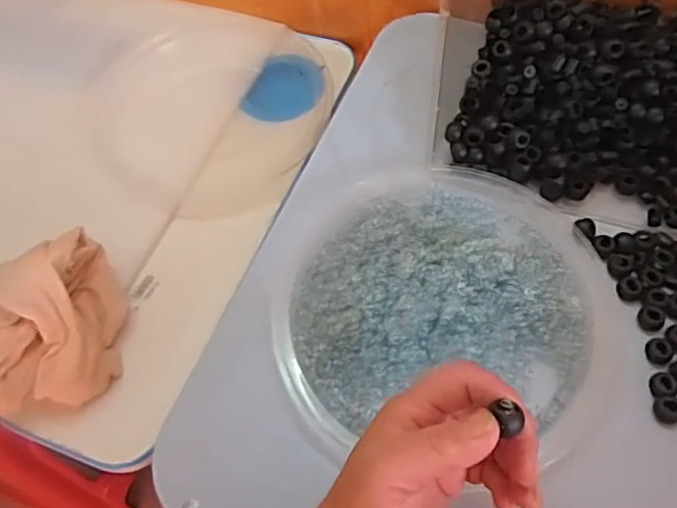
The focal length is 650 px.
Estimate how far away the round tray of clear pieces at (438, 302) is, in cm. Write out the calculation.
Endpoints: (270, 322), (618, 322)
Actual span: about 24.4 cm
Span in the image = 618 - 270 = 348 px
Depth = focal length * actual span / span in the image = 650 * 24.4 / 348 = 45.6 cm
